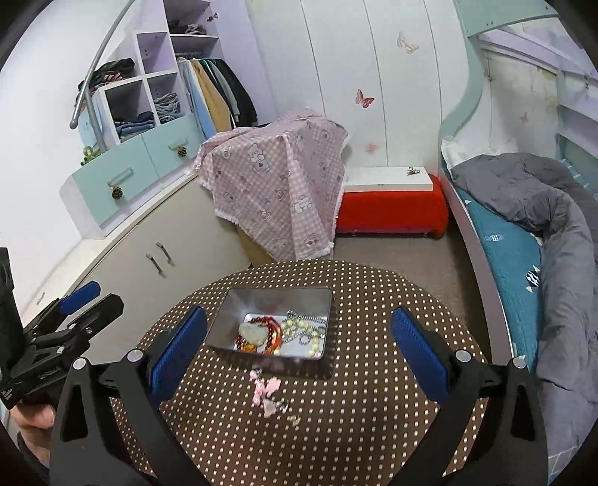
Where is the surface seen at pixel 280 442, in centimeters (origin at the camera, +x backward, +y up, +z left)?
(-18.1, -21.6, 1.9)

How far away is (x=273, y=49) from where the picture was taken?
1118mm

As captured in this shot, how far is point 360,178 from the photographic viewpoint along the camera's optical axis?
1.38 m

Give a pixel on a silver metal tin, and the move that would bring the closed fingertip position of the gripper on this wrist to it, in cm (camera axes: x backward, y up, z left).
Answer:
(224, 322), offset (-15.1, -6.6, 9.7)

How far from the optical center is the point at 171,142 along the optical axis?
90.1 centimetres

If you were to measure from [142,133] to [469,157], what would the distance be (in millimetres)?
1740

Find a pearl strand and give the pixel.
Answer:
(303, 329)

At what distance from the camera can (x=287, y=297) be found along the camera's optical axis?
28.8 cm

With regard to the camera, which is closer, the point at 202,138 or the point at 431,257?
the point at 202,138

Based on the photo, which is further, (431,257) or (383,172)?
(383,172)

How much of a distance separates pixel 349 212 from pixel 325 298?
46.30 inches

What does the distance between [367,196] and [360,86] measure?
2.380 feet

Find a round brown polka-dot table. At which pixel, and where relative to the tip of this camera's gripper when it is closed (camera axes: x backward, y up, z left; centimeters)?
[374,430], offset (-4.3, -15.8, -7.9)

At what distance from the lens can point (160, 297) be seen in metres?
0.80

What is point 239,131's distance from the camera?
44.01 inches

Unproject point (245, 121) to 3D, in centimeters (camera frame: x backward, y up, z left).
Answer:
(-128.2, 76.8, 32.8)

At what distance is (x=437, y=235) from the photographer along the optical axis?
51.00 inches

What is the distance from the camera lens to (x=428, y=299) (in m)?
0.28

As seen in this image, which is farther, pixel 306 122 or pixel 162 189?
pixel 306 122

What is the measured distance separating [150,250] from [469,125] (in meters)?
1.86
